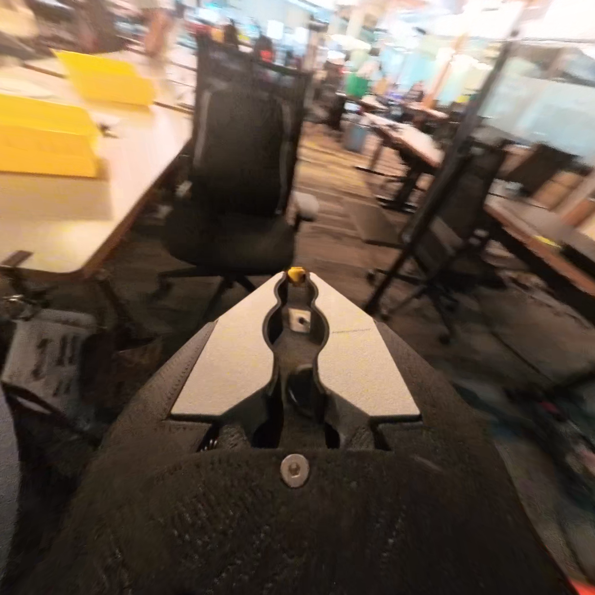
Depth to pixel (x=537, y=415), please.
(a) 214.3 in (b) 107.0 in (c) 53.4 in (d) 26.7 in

c

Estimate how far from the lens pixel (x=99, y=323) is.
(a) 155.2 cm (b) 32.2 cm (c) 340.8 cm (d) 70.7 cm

d

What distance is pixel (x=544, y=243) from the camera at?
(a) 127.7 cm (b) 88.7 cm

a

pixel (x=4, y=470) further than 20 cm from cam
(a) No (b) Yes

b

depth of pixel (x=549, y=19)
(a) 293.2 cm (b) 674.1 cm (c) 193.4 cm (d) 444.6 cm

d

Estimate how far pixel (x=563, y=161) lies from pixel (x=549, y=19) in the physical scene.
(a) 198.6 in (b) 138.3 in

a

